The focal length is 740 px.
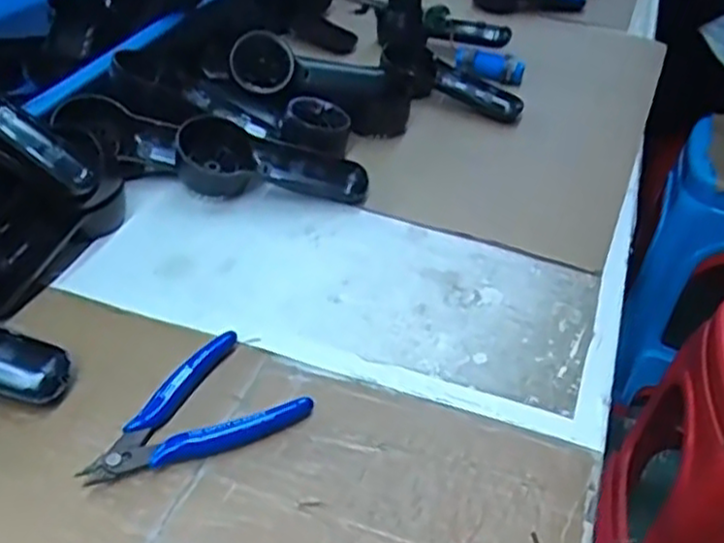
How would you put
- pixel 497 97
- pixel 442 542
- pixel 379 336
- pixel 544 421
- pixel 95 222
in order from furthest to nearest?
1. pixel 497 97
2. pixel 95 222
3. pixel 379 336
4. pixel 544 421
5. pixel 442 542

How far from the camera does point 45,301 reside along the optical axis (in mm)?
479

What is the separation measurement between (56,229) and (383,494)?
301 millimetres

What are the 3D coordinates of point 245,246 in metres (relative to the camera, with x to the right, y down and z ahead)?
(-0.086, -0.018, 0.544)

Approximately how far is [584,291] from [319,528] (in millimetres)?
266

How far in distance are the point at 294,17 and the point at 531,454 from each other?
63.0 cm

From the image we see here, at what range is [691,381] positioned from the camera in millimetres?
935

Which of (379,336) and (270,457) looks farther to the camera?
(379,336)

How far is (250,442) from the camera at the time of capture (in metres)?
0.404

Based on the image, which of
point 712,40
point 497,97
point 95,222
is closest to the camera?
point 95,222

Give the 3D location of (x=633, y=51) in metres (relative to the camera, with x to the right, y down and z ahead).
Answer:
(0.323, -0.261, 0.874)

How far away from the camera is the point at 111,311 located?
483 millimetres

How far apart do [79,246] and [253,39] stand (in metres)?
0.241

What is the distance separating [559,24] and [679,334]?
2.154 ft

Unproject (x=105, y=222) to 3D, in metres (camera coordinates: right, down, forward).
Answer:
(-0.189, -0.036, 0.540)

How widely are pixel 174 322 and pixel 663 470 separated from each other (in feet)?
3.558

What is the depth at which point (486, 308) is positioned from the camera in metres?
0.506

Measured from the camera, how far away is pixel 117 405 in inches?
16.46

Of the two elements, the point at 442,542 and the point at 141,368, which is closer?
the point at 442,542

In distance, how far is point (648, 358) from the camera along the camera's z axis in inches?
53.14

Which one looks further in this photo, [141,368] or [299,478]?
[141,368]

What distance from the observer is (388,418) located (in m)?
0.424

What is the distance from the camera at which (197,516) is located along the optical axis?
369 millimetres
